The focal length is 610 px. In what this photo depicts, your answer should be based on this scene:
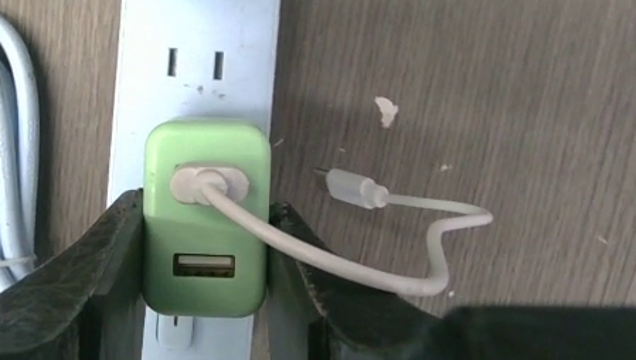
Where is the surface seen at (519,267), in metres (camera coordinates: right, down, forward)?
(0.066, 0.029, 0.221)

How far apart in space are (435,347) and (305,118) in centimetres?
16.9

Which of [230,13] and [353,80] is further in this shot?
[353,80]

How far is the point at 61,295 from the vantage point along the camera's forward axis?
3.27 inches

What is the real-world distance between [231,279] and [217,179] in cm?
2.2

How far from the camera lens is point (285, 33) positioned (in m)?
0.20

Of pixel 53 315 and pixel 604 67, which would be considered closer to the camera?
pixel 53 315

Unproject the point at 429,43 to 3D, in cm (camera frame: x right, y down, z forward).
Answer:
(3.5, -4.4, 20.3)

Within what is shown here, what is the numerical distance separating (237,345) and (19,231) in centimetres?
8.7

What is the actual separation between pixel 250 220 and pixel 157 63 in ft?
0.22

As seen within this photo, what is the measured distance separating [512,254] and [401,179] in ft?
0.15

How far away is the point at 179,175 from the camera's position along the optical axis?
0.391 feet

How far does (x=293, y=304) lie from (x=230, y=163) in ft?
0.11

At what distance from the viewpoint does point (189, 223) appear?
0.408 ft

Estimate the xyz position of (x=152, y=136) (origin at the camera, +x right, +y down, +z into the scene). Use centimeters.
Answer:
(-3.4, -0.9, 12.3)

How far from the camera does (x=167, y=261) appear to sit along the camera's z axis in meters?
0.12

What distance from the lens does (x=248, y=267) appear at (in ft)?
0.42

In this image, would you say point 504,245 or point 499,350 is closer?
point 499,350

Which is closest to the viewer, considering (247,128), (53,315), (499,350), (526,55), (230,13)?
(499,350)

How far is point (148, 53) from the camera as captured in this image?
0.16 metres

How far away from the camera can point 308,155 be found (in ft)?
0.70

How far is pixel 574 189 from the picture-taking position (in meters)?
0.21

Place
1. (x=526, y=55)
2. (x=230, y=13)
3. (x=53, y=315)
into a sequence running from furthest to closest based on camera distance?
(x=526, y=55) → (x=230, y=13) → (x=53, y=315)
